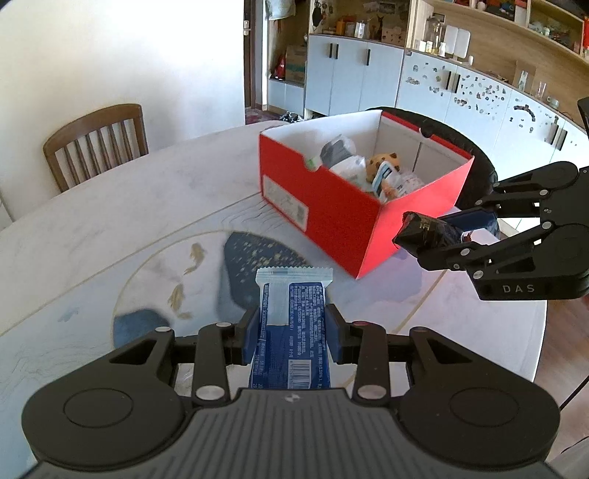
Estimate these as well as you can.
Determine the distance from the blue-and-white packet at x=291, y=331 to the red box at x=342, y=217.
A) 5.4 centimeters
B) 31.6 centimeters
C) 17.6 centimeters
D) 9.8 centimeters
C
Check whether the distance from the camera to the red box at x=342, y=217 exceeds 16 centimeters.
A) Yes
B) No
A
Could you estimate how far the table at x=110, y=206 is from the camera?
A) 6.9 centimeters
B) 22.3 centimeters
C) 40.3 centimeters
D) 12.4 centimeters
C
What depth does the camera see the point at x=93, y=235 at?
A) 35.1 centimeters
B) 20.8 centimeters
A
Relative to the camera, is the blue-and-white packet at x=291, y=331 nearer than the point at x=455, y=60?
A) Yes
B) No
A
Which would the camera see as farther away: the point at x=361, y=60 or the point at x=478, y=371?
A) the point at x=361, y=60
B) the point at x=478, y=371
A
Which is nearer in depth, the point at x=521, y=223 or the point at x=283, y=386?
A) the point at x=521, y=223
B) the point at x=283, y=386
B
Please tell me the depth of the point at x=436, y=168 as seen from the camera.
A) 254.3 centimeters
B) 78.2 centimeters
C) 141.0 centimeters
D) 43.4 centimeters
D
